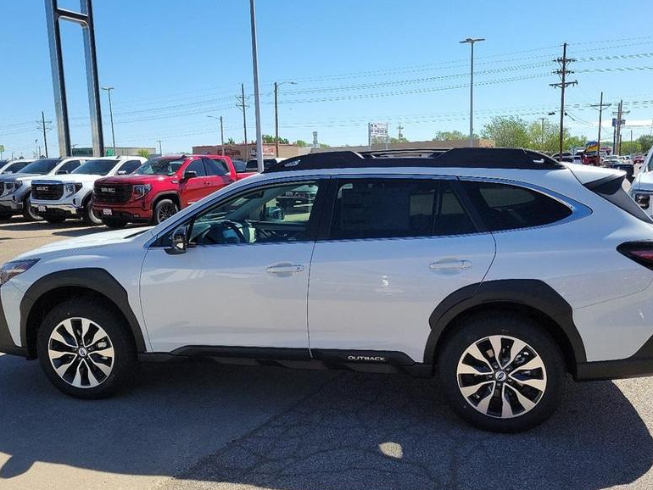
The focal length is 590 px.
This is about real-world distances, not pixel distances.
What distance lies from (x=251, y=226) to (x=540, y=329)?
7.23 feet

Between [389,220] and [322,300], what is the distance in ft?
2.24

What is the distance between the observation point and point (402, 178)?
13.0 feet

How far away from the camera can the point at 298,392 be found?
14.8 ft

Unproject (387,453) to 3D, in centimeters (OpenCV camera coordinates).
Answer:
(36, 125, 353)

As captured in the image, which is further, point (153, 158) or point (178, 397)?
point (153, 158)

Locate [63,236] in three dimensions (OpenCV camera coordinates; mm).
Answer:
(-6434, -214, 14659)

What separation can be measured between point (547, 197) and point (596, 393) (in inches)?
64.6

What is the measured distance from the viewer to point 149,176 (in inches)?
588

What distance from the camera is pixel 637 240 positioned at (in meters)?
3.50

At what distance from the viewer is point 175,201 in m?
15.4

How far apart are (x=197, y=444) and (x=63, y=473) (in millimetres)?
764

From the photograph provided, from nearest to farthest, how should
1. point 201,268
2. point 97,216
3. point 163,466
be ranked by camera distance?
point 163,466 → point 201,268 → point 97,216

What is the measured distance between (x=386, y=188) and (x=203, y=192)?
491 inches

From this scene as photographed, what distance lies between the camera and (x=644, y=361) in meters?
3.52

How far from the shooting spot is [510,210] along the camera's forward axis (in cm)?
375

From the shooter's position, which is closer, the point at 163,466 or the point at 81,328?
the point at 163,466

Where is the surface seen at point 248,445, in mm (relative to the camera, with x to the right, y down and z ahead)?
(-487, 1245, 3667)

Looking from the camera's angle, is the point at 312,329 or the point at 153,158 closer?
the point at 312,329

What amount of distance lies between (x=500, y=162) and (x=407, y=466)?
6.62 feet

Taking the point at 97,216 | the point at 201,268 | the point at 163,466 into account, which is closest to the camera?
the point at 163,466

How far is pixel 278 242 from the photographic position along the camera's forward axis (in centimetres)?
404

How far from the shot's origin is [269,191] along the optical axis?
4.35 metres
